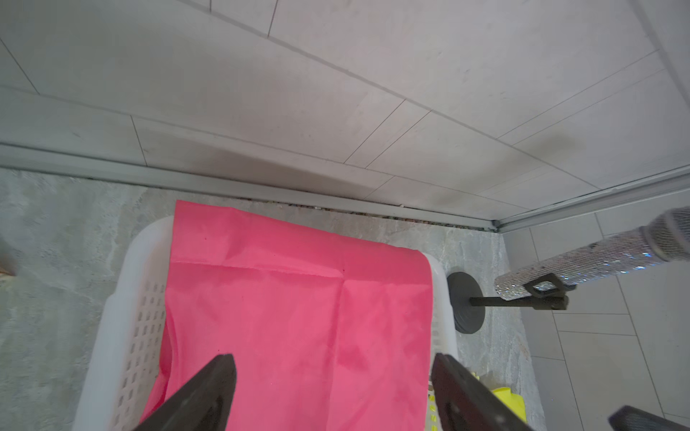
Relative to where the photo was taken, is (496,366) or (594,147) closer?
(594,147)

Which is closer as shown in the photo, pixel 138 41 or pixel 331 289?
pixel 138 41

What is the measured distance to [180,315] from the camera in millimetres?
193

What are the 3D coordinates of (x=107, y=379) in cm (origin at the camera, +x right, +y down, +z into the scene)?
(-14.9, 9.5, 15.5)

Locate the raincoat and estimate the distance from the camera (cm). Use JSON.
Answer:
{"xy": [299, 318], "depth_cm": 22.8}

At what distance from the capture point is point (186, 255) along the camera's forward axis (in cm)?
19.8

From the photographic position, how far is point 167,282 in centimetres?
19.3

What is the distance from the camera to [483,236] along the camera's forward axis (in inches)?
23.61

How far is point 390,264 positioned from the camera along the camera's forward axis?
29.1 centimetres

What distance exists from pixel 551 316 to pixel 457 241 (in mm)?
309

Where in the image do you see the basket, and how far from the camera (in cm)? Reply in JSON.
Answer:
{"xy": [123, 318], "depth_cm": 16.5}

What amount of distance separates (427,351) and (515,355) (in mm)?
413

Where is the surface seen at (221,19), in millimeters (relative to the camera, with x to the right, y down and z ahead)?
(-75, -124, 157)

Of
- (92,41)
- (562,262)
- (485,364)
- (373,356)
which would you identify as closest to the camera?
(92,41)

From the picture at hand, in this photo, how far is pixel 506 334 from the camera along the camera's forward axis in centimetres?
54.7

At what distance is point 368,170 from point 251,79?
200 mm

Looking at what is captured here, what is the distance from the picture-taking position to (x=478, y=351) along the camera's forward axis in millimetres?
483

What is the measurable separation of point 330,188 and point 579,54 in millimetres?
299

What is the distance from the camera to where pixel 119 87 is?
0.633 ft
